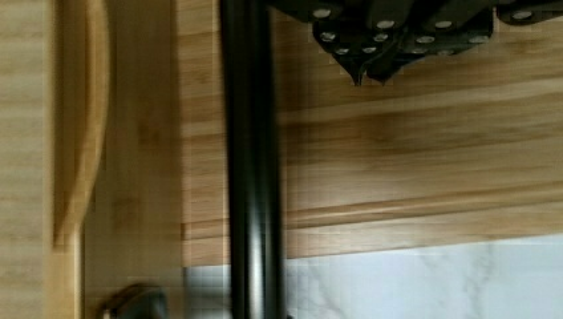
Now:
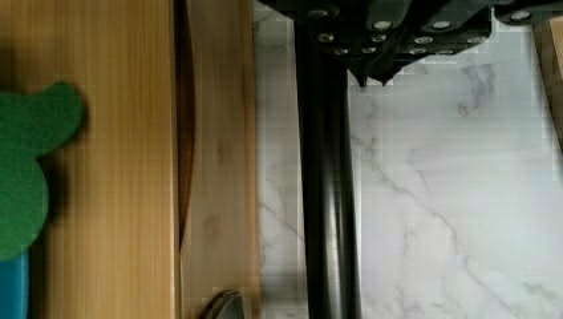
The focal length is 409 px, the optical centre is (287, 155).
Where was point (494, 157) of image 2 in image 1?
hidden
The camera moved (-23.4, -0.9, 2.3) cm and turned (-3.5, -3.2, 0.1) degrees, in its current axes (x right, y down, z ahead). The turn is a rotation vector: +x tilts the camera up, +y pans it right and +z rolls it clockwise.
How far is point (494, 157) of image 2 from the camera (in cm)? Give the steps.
In image 1: hidden, so can't triangulate
Depth: about 24.4 cm
